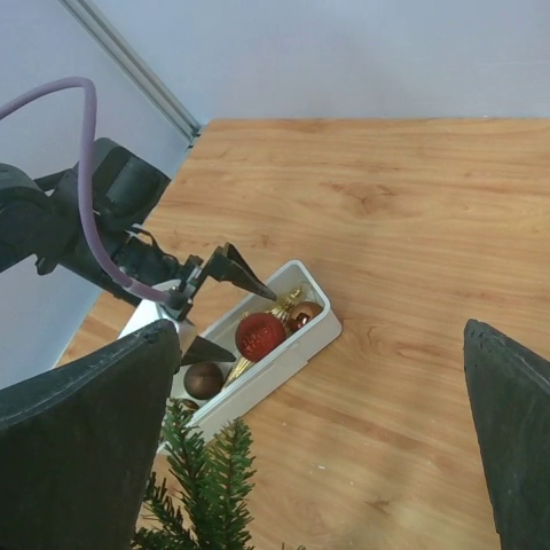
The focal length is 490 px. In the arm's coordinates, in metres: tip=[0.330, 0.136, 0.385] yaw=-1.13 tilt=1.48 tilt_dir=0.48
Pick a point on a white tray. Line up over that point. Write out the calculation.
White tray: at (288, 358)
Spot straight below the gripper: (500, 509)
Error right in the picture ~ -0.200 m
Error up in the picture ~ 0.164 m
Picture right, in the arm's axes = (cos(yaw), sin(yaw)) = (cos(-1.13), sin(-1.13)) = (0.427, -0.904)
Picture up, in the arm's axes = (-sin(yaw), cos(yaw)) = (0.904, 0.427)
Move = error right * picture right + error up * picture up = -0.200 * (0.427, -0.904) + 0.164 * (0.904, 0.427) = (0.063, 0.251) m
Target = tip + move = (0.330, 0.136) + (0.063, 0.251) = (0.393, 0.387) m
Length of the move = sqrt(0.063**2 + 0.251**2) = 0.259 m
Already lined up (within 0.02 m)? 0.259 >= 0.02, so no
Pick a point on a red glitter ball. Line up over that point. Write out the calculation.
Red glitter ball: at (260, 332)
Spot straight below the gripper: (500, 509)
Error right in the picture ~ -0.218 m
Error up in the picture ~ 0.184 m
Picture right, in the arm's axes = (cos(yaw), sin(yaw)) = (cos(-1.13), sin(-1.13)) = (0.427, -0.904)
Picture up, in the arm's axes = (-sin(yaw), cos(yaw)) = (0.904, 0.427)
Move = error right * picture right + error up * picture up = -0.218 * (0.427, -0.904) + 0.184 * (0.904, 0.427) = (0.073, 0.276) m
Target = tip + move = (0.330, 0.136) + (0.073, 0.276) = (0.403, 0.412) m
Length of the move = sqrt(0.073**2 + 0.276**2) = 0.285 m
Already lined up (within 0.02 m)? 0.285 >= 0.02, so no
